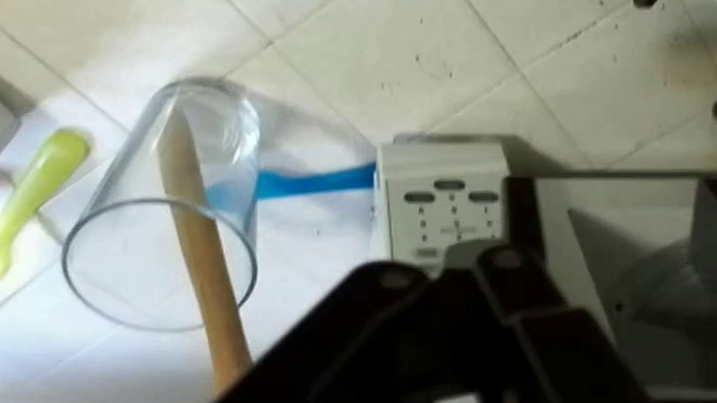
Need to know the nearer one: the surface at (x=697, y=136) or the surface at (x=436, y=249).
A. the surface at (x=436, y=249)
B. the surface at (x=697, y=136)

A

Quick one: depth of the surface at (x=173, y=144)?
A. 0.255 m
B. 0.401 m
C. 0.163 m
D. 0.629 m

B

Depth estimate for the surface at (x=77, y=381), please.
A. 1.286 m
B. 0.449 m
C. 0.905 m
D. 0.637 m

D

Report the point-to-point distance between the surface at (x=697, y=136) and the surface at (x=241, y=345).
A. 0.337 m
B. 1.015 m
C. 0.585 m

A

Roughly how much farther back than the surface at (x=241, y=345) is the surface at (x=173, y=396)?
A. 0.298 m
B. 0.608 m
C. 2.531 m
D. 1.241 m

A

